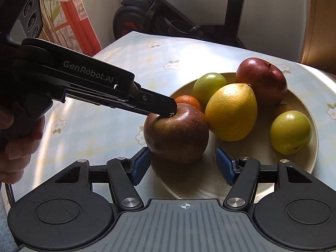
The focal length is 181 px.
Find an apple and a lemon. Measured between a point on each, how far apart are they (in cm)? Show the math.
Apple: pixel (177, 134), depth ≈ 16.2 cm
Lemon: pixel (231, 111), depth ≈ 17.4 cm
Offset in the image plane ≈ 5.6 cm
Depth offset = 17.4 - 16.2 = 1.2 cm
Distance = √(offset in the image plane² + depth offset²) = √(5.6² + 1.2²) = 5.7 cm
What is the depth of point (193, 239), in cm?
4.0
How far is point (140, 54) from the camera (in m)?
0.417
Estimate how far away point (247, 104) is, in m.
0.175
